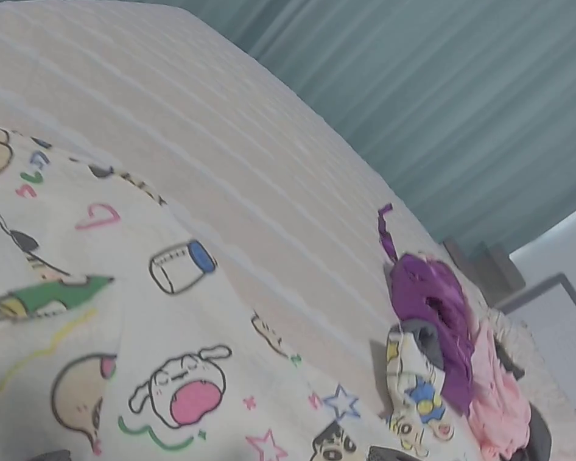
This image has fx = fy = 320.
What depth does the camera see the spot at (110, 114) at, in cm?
approx. 23.1 centimetres
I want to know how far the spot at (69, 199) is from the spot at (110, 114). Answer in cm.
approx. 12.8 centimetres
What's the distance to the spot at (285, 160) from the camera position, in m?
approx. 0.455 metres
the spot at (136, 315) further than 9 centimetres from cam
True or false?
true
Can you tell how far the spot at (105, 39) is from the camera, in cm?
approx. 33.9 centimetres
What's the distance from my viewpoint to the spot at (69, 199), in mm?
approx. 137 millimetres
